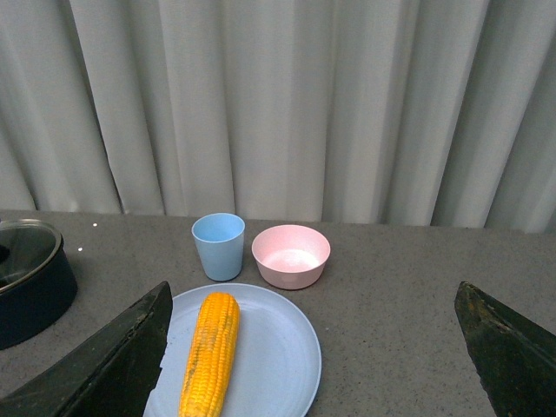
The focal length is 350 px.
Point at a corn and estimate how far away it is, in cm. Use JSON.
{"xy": [215, 336], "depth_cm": 38.2}
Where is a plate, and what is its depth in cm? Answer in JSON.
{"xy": [274, 378], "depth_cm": 38.6}
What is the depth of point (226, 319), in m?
0.407
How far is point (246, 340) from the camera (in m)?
0.431
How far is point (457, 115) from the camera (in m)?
0.568
